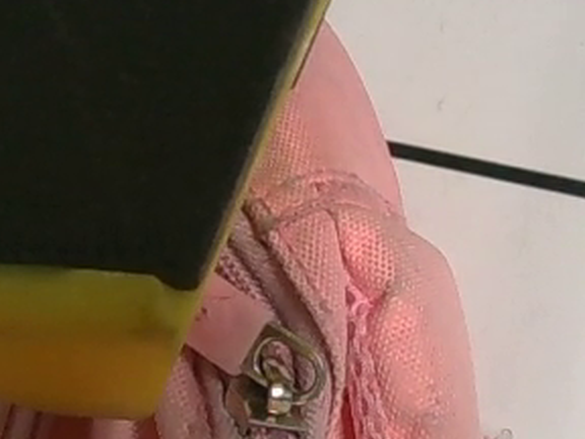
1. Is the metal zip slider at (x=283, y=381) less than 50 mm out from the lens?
no
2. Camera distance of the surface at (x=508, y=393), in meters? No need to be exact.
approx. 0.17 m
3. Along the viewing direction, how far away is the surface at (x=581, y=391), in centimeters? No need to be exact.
approx. 17 cm
